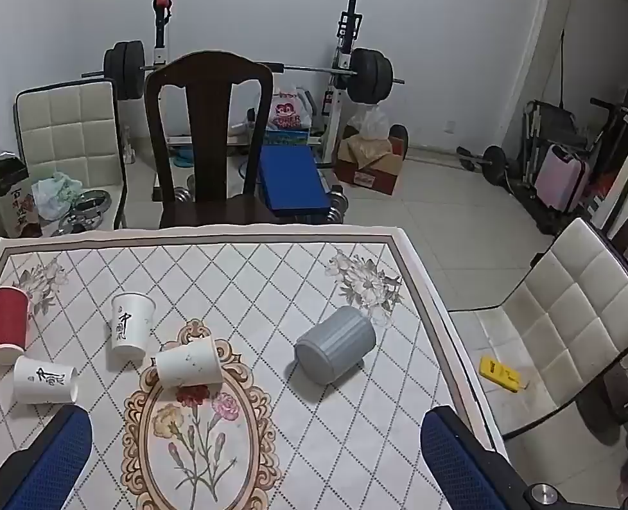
can see the padded white chair: YES
farther from viewpoint the point at (439, 110) vs the red cup: the point at (439, 110)
relative depth the point at (353, 2) wrt the point at (471, 405): 119.4 centimetres
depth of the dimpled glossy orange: not visible
